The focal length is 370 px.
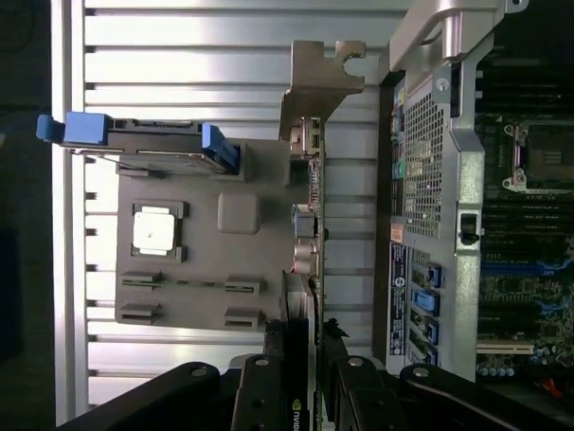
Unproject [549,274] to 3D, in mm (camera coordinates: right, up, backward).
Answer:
(266, -60, -374)

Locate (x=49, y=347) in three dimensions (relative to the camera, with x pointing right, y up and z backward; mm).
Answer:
(-838, -465, -1294)

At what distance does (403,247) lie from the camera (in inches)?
15.37

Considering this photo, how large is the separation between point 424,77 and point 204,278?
0.289 meters

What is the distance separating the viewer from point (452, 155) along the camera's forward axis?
247 millimetres

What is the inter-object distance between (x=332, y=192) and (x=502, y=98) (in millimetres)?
197

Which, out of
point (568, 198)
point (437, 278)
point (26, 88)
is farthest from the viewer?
point (26, 88)

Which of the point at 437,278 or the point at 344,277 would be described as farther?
the point at 344,277

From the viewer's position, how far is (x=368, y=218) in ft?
1.336

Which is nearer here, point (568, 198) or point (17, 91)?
point (568, 198)

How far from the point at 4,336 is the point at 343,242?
1.442 metres

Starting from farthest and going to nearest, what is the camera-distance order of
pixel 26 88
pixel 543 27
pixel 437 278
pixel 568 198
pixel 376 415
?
pixel 26 88 > pixel 568 198 > pixel 543 27 > pixel 437 278 > pixel 376 415

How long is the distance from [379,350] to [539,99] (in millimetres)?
308

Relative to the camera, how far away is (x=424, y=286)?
348mm

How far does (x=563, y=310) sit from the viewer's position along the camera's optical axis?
38.7 cm

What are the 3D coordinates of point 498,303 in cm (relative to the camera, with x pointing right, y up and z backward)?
(22.3, -9.3, -38.9)

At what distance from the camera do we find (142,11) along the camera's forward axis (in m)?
0.405

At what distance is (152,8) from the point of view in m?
0.405

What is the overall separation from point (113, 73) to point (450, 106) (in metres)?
0.351

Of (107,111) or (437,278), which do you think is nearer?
(437,278)

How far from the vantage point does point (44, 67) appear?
4.210 feet

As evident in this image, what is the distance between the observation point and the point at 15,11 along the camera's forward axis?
4.215 feet

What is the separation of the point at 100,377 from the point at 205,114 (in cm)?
31.9
